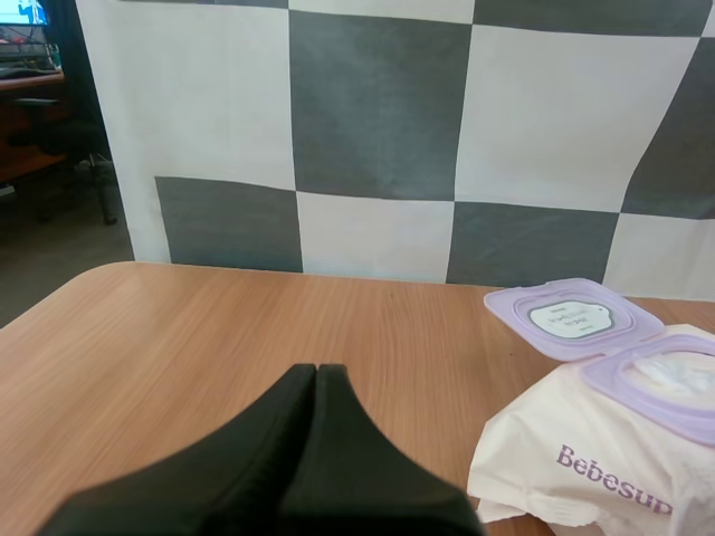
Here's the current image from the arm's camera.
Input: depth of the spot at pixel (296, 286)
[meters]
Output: The depth is 0.436 meters.
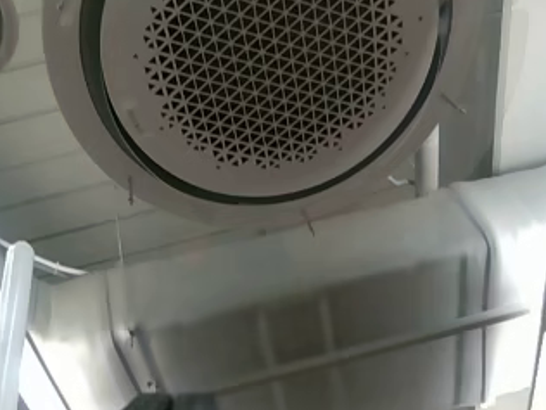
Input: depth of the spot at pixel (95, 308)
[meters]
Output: The depth is 2.274 meters.
